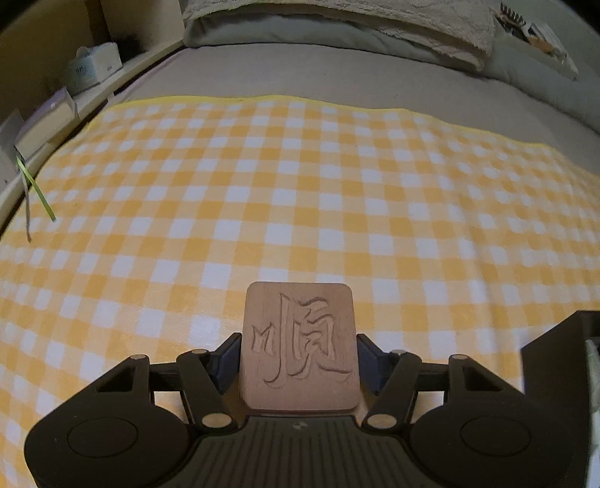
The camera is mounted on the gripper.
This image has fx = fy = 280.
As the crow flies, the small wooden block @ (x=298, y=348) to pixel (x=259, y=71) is 46 cm.
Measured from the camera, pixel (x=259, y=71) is 38 cm away.
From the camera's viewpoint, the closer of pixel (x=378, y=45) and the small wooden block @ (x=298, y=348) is the small wooden block @ (x=298, y=348).
